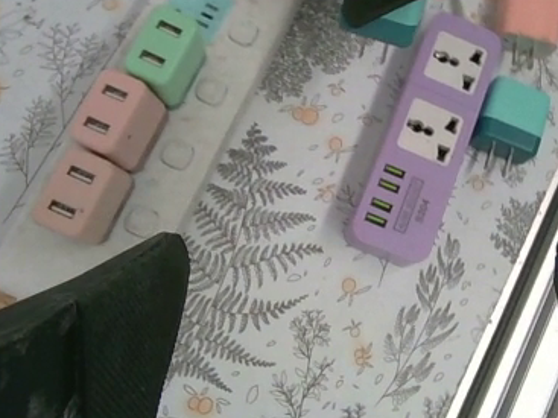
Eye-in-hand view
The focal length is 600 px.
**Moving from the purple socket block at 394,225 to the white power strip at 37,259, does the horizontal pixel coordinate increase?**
No

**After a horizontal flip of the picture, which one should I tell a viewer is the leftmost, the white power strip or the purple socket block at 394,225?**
The purple socket block

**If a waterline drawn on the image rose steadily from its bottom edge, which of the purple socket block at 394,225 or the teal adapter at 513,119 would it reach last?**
The teal adapter

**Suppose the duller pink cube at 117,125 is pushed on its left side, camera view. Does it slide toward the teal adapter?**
Yes

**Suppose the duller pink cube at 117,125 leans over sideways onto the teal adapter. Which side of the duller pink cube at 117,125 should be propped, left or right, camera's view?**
Right

